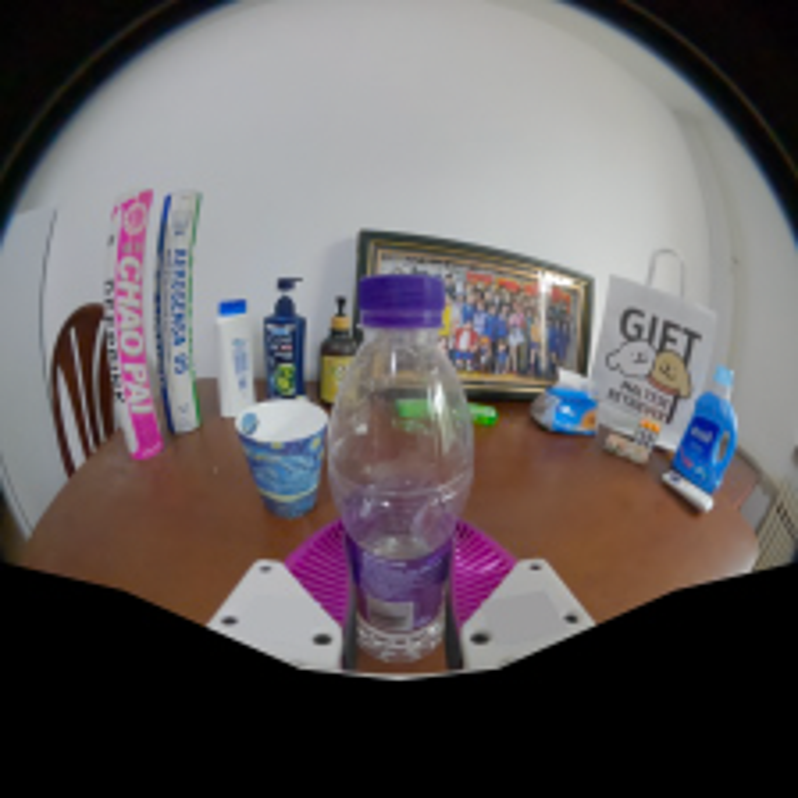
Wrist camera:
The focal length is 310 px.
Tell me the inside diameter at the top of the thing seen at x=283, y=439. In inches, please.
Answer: Approximately 3.5 inches
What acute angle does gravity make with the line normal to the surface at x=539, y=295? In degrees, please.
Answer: Approximately 81°
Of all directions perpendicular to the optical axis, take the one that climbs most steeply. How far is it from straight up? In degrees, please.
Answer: Approximately 22°
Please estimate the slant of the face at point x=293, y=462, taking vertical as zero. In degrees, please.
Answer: Approximately 11°
